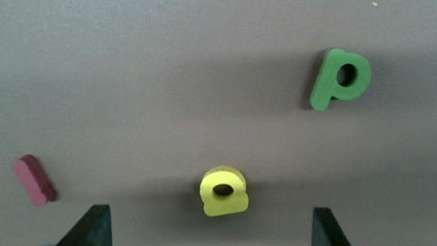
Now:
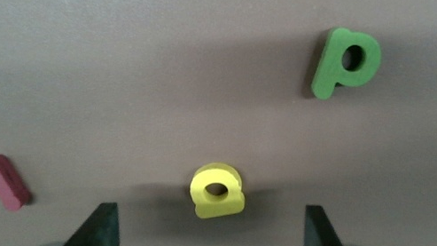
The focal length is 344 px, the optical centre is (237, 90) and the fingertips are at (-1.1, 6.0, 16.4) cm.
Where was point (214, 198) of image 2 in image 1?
[221, 198]
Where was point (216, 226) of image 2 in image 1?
[224, 221]
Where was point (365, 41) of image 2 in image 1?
[357, 60]
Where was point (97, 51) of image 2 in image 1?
[120, 65]
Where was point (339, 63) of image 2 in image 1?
[334, 79]
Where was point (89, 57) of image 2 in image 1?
[113, 69]
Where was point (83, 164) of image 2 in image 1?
[104, 165]
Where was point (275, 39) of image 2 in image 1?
[278, 57]
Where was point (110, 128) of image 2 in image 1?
[129, 133]
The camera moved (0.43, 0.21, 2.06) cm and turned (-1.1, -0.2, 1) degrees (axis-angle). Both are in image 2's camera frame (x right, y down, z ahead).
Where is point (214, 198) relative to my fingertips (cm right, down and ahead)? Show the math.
In image 1: (221, 198)
Lens distortion: small
Without the rotation = (221, 198) rotated by (1.1, 0.2, -1) degrees = (224, 191)
Disparity in x = 224 - 214 = 10 px
Pixels from centre = 224 - 237 = -13 px
Depth = (focal length × move right - pixels from centre × move ahead) / disparity = (344 × 0.43 - (-13) × 2.06) / 10 = (147.92 - (-26.78)) / 10 = 174.7 / 10 = 17.5 cm
Right of the camera = (x - centre x) × depth / focal length = (214 - 237) × 17.5 / 344 = -1.2 cm
Down from the camera = (y - centre y) × depth / focal length = (198 - 90) × 17.5 / 344 = 5.5 cm
From the fingertips = (right, down, depth) - fingertips = (-1.2, 5.5, 17.5) - (-1.1, 6.0, 16.4) = (-0.1, -0.5, 1.1) cm
Between the fingers? maybe
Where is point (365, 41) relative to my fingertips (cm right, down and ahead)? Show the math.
In image 1: (357, 60)
Lens distortion: small
Without the rotation = (357, 60) rotated by (1.1, 0.2, -1) degrees = (358, 51)
Disparity in y = 51 - 41 = 10 px
Pixels from centre = 51 - 90 = -39 px
Depth = (focal length × move down - pixels from centre × move ahead) / disparity = (344 × 0.21 - (-39) × 2.06) / 10 = (72.24 - (-80.34)) / 10 = 152.58 / 10 = 15.3 cm
Right of the camera = (x - centre x) × depth / focal length = (365 - 237) × 15.3 / 344 = 5.7 cm
Down from the camera = (y - centre y) × depth / focal length = (41 - 90) × 15.3 / 344 = -2.2 cm
From the fingertips = (right, down, depth) - fingertips = (5.7, -2.2, 15.3) - (-1.1, 6.0, 16.4) = (6.8, -8.2, -1.1) cm
Between the fingers? no
